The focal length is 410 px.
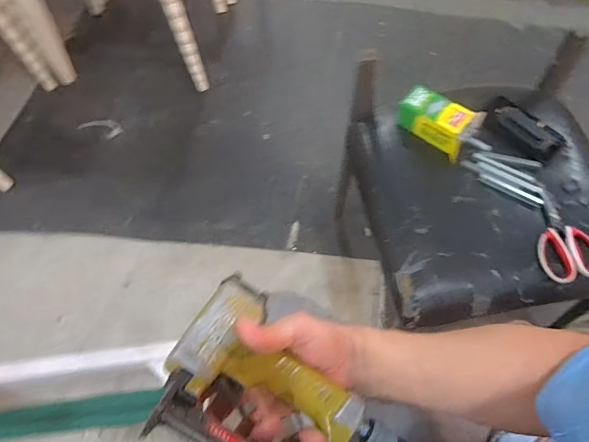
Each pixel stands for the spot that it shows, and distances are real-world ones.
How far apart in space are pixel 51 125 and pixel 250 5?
2.816 ft

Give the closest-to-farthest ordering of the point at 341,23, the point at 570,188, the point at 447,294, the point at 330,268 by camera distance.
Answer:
the point at 447,294, the point at 570,188, the point at 330,268, the point at 341,23

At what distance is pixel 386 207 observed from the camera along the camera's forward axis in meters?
0.726

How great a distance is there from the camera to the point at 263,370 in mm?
345

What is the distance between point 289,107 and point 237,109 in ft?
0.615

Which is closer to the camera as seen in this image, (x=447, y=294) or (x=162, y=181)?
(x=447, y=294)

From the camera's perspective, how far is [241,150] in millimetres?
1368

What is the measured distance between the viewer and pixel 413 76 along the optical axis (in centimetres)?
171.5

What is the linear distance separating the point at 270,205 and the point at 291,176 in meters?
0.115

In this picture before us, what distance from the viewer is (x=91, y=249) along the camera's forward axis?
1295mm

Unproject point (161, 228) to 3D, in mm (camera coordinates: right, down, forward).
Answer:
(-400, 27, 1313)

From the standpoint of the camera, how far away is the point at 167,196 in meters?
1.368

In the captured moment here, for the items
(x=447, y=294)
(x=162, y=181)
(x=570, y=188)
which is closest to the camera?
(x=447, y=294)

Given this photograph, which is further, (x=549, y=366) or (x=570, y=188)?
(x=570, y=188)

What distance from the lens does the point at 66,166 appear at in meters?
1.455

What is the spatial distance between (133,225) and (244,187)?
0.358 meters

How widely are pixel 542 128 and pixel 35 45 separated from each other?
1.528m

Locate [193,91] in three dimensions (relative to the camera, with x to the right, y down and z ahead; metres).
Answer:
(-0.342, -0.449, 1.520)

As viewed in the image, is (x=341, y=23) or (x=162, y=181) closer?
(x=162, y=181)

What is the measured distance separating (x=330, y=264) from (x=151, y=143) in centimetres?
75.0

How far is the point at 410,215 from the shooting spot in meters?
0.703

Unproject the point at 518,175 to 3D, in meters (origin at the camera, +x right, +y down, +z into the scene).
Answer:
(0.408, -0.082, 0.714)

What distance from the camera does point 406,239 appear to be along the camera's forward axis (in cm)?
67.9
